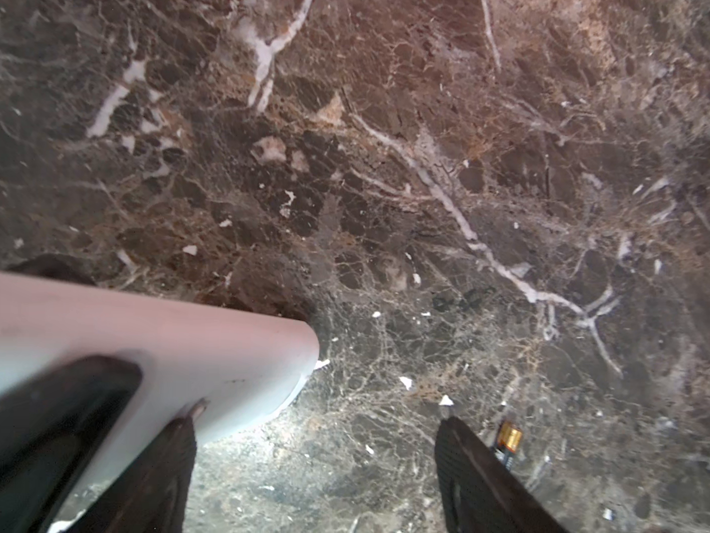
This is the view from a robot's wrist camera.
which way should the gripper go, right or left, to line up with the battery located at column 508, row 434?
=> Right
I need the gripper to get away from the marble located at column 452, row 146. In the image, should it go down or up?
=> Down
which direction should the gripper slide sideways so it gets farther from the marble located at column 452, row 146?
=> Left
Would advancing the gripper 9 cm along its pointing direction carry the fingertips beyond the point level with the battery located at column 508, row 434? Write 1 for yes and 0 for no.
=> 1
